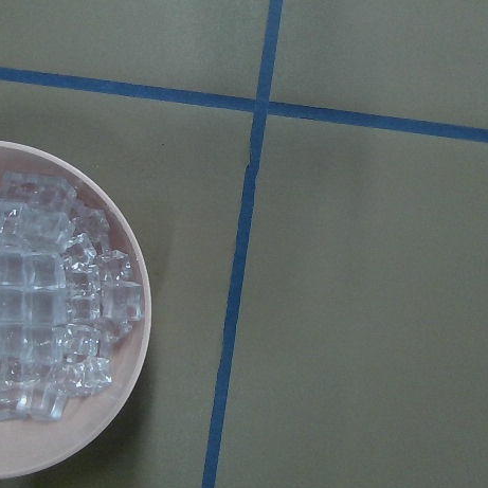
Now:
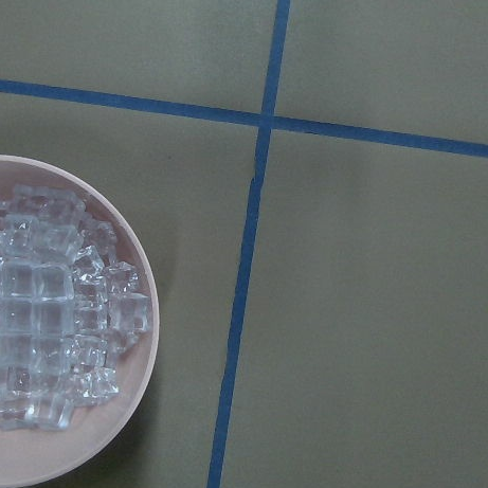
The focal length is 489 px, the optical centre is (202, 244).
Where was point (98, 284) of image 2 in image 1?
[91, 272]
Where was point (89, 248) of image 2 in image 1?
[80, 236]
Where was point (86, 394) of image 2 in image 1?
[79, 384]
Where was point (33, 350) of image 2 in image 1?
[24, 340]
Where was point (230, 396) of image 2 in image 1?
[226, 386]
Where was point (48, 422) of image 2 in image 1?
[40, 413]
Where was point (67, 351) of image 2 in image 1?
[59, 341]
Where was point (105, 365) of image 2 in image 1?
[98, 355]
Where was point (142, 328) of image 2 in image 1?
[135, 317]
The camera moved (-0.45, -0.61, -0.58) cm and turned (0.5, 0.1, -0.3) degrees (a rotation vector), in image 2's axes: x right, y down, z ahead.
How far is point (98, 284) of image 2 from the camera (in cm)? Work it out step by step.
In image 1: (91, 272)
Lens distortion: small
With the camera's turn undone = (91, 272) rotated by (-0.5, -0.1, 0.3) degrees = (90, 276)
Shift in x = 90 − 98 = -8 px, too small to triangulate
Depth by eye ≈ 33.8 cm
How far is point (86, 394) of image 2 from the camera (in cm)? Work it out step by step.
In image 1: (79, 384)
Lens distortion: small
With the camera's turn undone = (79, 384) rotated by (-0.5, -0.1, 0.3) degrees = (77, 388)
Shift in x = 77 − 86 = -9 px, too small to triangulate
Depth by eye ≈ 33.8 cm
